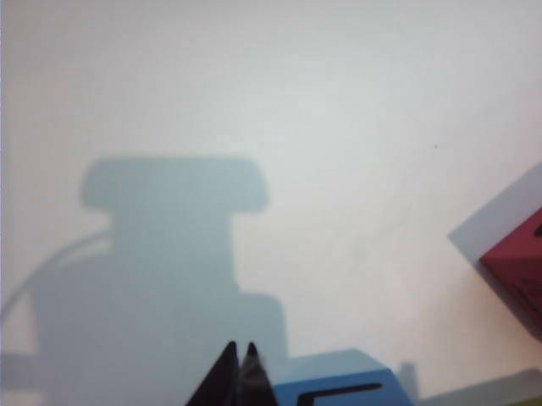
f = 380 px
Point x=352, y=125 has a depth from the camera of 17.5 cm.
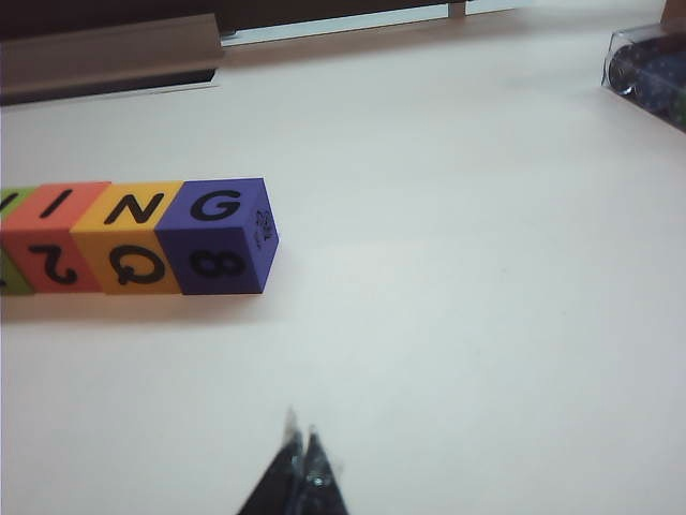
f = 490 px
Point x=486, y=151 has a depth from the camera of 40.0 cm.
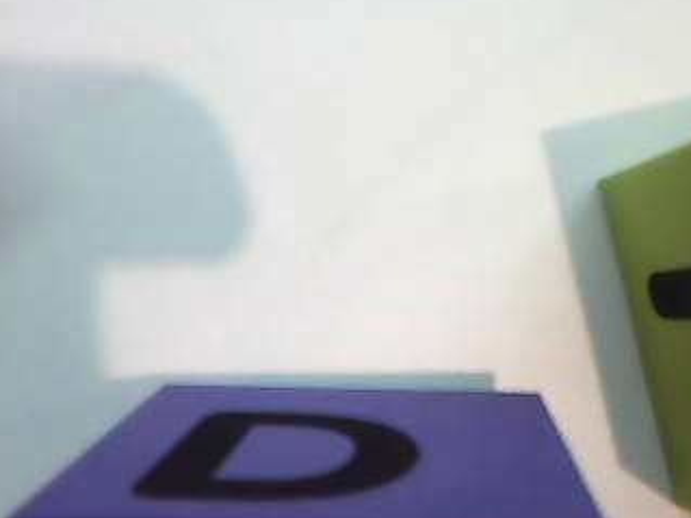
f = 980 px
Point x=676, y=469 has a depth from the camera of 14.0 cm.
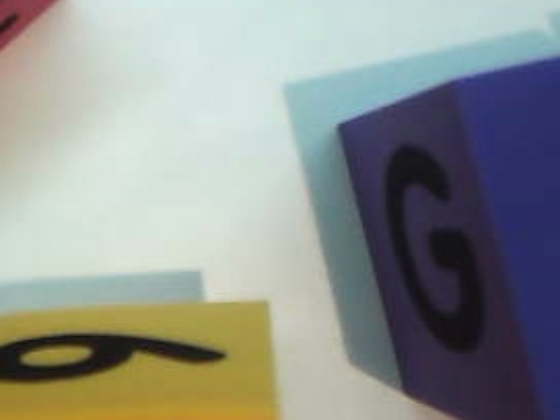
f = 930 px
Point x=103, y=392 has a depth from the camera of 9.4 cm.
